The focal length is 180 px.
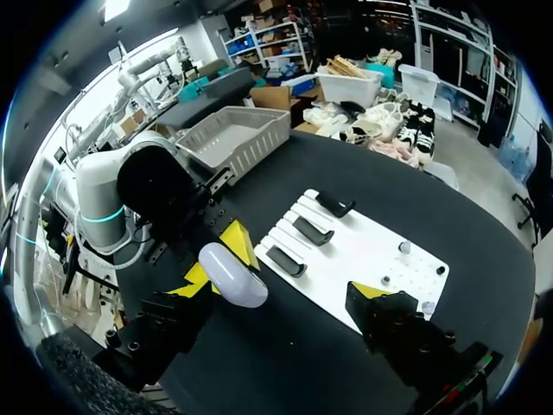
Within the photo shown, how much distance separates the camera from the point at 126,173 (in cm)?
11.8

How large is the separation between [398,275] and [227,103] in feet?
4.625

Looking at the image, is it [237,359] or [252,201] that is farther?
[252,201]

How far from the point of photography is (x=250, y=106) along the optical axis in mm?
1287

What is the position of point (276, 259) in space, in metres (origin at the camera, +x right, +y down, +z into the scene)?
(-0.005, 0.061, 0.257)

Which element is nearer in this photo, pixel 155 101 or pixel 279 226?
pixel 279 226

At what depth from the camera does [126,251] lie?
0.414 meters

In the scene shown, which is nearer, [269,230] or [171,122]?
[269,230]

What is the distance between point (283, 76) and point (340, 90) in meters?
2.453

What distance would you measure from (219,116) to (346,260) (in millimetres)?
649

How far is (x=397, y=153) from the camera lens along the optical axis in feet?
1.826

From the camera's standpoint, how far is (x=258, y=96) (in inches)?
53.98

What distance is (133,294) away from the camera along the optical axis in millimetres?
321

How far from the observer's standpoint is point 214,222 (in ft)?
0.563

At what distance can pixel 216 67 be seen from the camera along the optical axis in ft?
7.782

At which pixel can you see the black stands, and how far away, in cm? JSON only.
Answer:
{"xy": [310, 230], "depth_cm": 26.8}

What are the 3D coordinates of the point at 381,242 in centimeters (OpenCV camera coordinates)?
(15.6, 3.9, 25.0)

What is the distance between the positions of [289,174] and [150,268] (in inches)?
15.86
